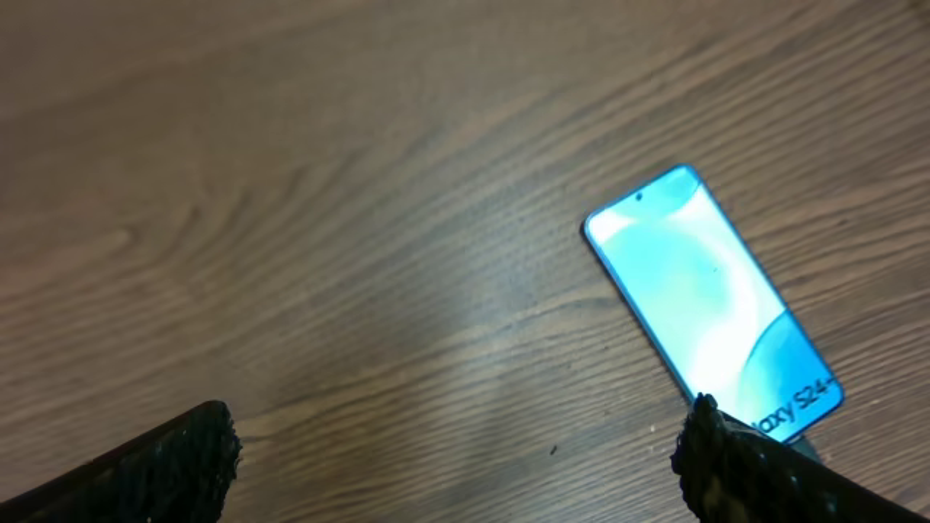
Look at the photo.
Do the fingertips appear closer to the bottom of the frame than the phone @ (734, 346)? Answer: Yes.
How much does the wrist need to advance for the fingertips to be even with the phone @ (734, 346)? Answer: Approximately 138 mm.
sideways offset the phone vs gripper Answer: 146 mm to the right, more or less.
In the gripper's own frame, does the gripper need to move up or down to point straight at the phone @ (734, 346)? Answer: Move the gripper down.
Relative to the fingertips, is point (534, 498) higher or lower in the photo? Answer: Point (534, 498) is lower in the photo.
